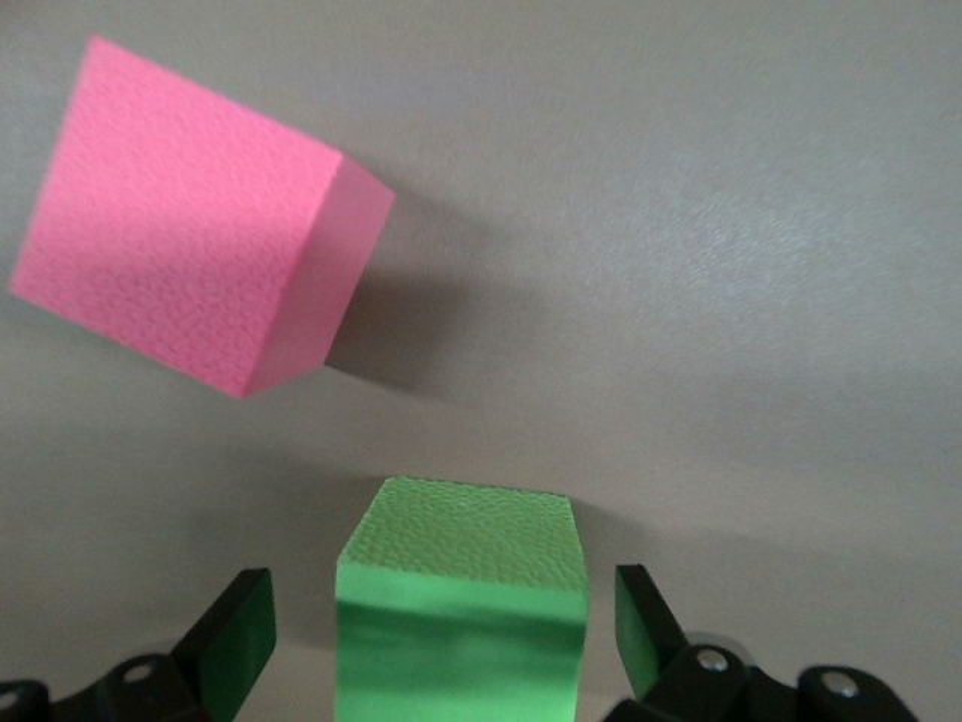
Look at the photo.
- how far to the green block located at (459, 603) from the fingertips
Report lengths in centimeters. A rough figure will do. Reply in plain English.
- The green block located at (459, 603) lies roughly 3 centimeters from the fingertips.
